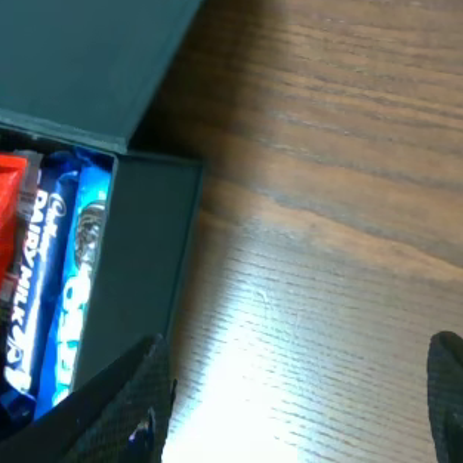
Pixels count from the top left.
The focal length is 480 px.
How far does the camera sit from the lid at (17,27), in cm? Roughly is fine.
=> ~22 centimeters.
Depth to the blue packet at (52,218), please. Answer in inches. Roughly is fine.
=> ~10 inches.
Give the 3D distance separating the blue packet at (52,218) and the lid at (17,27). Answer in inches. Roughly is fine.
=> ~4 inches.
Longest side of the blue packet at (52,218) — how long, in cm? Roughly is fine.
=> ~15 centimeters.
